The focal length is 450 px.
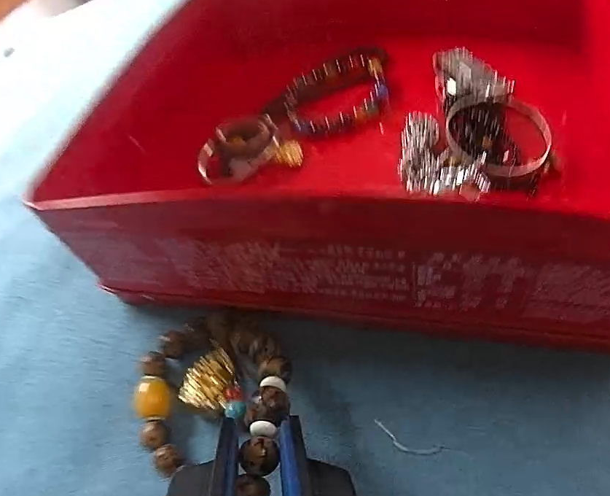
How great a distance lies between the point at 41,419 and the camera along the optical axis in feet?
0.545

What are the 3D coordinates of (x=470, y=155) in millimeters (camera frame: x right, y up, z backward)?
(73, 43, -187)

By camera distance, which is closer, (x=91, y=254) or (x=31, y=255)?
(x=91, y=254)

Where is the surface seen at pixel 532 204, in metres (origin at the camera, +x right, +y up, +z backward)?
(0.054, 0.012, -0.097)

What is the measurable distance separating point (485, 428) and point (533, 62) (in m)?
0.228

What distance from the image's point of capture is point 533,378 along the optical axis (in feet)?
0.444

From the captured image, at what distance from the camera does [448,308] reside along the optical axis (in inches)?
5.45

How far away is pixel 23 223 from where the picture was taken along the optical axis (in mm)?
262

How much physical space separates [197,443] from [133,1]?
2.039 ft

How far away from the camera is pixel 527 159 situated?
18.9 cm

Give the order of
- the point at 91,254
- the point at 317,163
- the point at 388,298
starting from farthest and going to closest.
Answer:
the point at 317,163, the point at 91,254, the point at 388,298

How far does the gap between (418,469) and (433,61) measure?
0.764 feet

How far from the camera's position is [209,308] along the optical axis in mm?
178

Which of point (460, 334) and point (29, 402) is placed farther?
point (29, 402)

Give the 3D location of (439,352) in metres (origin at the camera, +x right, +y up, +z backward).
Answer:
(0.048, -0.035, -0.149)

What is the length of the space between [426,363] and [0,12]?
1.849m

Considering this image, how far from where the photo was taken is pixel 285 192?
0.117m

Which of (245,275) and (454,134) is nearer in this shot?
(245,275)

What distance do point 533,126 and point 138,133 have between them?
19.8 centimetres

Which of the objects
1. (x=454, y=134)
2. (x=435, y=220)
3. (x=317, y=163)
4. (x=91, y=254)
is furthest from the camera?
(x=317, y=163)

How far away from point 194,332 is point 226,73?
0.205 metres

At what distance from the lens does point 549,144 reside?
0.179m

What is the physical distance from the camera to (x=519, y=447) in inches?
4.83
